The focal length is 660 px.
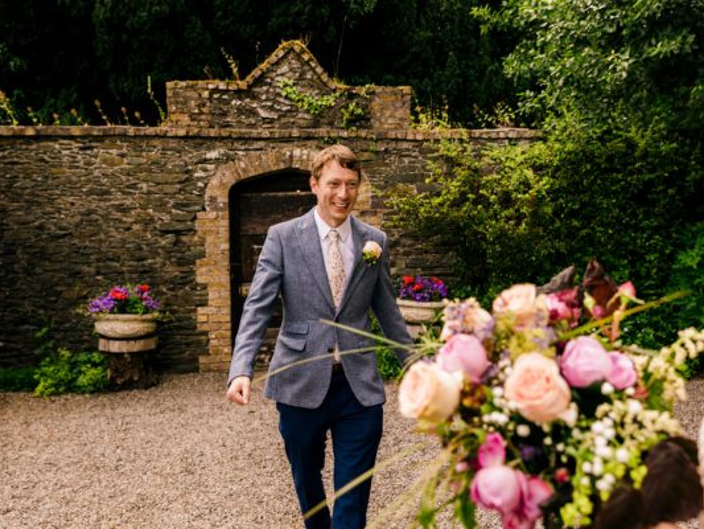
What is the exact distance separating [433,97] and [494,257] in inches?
235

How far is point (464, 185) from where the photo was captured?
26.0 feet

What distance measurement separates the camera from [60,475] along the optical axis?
5048 mm

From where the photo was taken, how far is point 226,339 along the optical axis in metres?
8.14

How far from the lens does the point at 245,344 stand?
8.97ft

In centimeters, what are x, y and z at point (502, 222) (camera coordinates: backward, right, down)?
(-751, 173, -48)

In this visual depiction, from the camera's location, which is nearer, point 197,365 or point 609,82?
point 609,82

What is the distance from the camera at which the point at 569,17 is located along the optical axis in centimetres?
661

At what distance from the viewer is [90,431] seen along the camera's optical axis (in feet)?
20.1

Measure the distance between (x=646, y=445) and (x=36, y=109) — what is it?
1296 centimetres

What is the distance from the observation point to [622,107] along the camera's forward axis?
7.06 meters

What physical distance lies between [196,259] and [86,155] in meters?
1.79

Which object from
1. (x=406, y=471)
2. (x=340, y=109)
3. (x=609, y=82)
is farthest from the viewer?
(x=340, y=109)

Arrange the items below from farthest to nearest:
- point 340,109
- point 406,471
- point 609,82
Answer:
point 340,109, point 609,82, point 406,471

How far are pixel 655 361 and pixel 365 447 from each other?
5.91 feet

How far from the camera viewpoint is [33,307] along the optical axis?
314 inches

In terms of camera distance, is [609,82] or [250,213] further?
[250,213]

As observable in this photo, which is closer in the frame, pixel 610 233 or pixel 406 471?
pixel 406 471

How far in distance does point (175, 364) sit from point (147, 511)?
12.9 ft

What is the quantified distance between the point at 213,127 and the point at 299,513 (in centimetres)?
519

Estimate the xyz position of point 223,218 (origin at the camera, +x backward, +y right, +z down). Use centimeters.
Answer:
(-798, -156, -55)

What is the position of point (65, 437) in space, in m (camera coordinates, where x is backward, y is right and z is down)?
(-5.98, -2.60, 1.57)

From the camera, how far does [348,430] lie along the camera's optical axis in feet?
9.67
